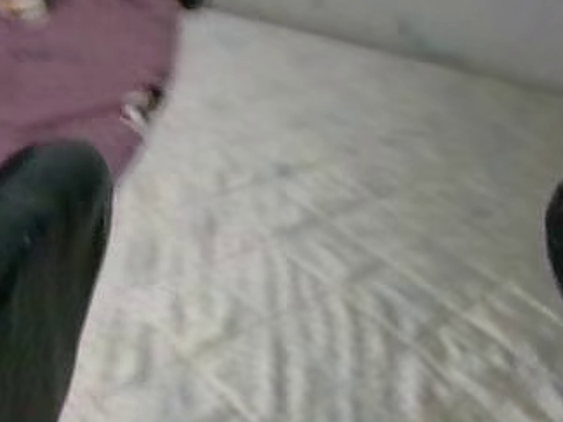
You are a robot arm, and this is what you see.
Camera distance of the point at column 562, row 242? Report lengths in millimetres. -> 101
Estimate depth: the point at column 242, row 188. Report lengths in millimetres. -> 869
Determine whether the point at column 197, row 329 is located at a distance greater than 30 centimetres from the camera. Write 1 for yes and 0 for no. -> 1
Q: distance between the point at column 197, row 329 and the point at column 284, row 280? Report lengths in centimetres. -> 12
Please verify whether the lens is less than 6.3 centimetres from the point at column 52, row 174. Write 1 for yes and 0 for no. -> 0
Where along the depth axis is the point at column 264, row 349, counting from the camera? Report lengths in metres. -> 0.66
